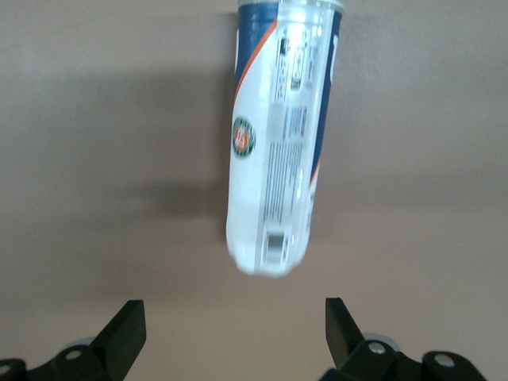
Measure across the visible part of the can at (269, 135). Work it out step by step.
Physical span ~ 6.7 cm
Edges: (231, 133), (323, 139)
Span in pixels = sqrt((323 - 231)**2 + (139 - 133)**2) = 92 px
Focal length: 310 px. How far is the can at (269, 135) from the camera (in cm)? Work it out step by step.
Depth = focal length * physical span / span in pixels = 310 * 6.7 / 92 = 22.6 cm
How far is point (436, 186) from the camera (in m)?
0.300
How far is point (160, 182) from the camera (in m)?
0.302
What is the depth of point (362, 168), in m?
0.294
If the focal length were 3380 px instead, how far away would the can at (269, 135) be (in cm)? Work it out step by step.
Depth = focal length * physical span / span in pixels = 3380 * 6.7 / 92 = 246.2 cm
